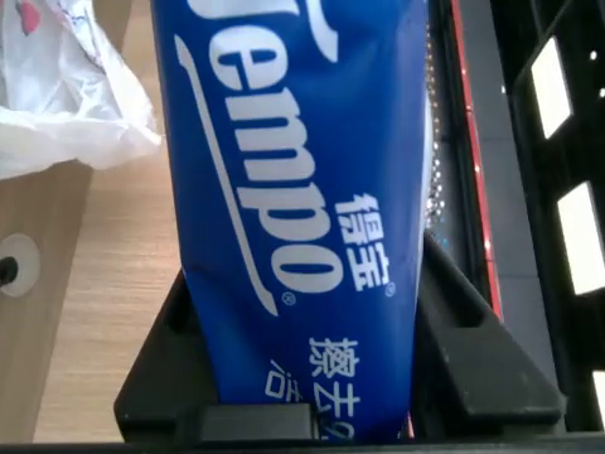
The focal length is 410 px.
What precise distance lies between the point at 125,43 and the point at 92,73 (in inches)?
8.71

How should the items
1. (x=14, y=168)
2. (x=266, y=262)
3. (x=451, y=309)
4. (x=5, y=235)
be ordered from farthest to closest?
(x=5, y=235) > (x=14, y=168) > (x=451, y=309) > (x=266, y=262)

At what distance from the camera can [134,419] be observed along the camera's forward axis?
0.214 feet

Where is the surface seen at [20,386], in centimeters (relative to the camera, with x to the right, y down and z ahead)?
(-25.0, 14.2, 34.7)

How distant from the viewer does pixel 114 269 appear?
42.7cm

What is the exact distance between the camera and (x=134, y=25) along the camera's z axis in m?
0.547

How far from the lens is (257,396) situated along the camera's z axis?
0.070 meters

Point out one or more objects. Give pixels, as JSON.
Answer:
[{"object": "blue pack", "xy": [285, 189]}]

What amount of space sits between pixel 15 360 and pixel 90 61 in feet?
0.885

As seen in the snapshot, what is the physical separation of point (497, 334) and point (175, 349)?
0.204ft

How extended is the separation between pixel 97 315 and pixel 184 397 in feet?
1.291

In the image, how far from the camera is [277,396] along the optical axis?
0.069 meters

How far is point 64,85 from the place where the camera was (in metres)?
0.344

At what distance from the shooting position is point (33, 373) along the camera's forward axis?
363 millimetres

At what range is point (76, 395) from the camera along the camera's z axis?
377 millimetres

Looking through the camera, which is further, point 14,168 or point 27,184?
point 27,184

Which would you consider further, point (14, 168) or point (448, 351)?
point (14, 168)

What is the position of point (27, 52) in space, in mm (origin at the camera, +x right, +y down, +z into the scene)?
(-235, -150, 334)
